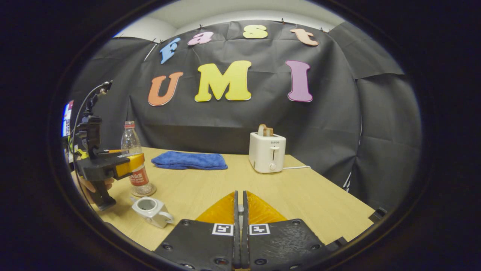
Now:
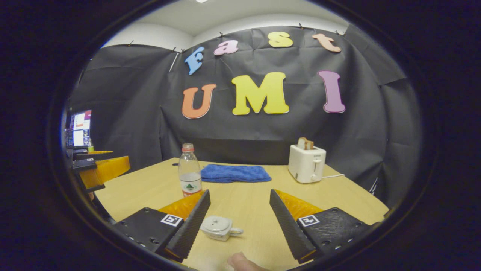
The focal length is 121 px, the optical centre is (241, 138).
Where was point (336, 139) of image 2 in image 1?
[302, 130]
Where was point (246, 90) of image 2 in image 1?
[210, 77]
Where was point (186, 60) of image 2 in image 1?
[161, 50]
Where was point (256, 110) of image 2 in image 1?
[217, 97]
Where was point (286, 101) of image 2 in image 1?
[249, 88]
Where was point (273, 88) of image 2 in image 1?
[236, 75]
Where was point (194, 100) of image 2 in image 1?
[161, 88]
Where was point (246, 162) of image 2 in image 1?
[205, 151]
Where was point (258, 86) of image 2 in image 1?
[222, 73]
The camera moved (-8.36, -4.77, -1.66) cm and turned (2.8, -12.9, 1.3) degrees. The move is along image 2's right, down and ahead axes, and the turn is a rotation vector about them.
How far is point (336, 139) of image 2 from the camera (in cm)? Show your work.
Match in image 1: (302, 130)
Lens distortion: too large to triangulate
Depth by eye: about 54.4 cm
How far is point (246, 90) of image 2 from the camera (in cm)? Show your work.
Match in image 1: (210, 77)
Lens distortion: too large to triangulate
Depth by eye: about 73.3 cm
